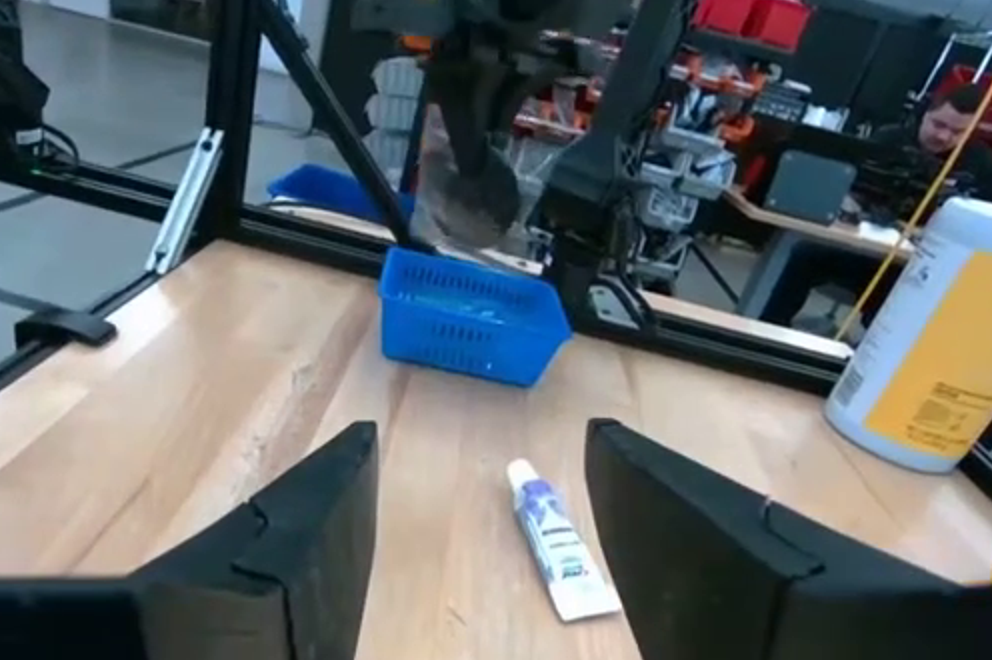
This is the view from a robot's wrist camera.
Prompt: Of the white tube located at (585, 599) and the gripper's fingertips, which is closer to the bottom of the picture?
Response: The white tube located at (585, 599)

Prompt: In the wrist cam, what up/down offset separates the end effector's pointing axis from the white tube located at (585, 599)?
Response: Down by 19.3 centimeters

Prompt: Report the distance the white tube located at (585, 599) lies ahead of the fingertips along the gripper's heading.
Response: 17.6 centimeters

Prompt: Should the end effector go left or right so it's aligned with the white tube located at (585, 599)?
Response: Right

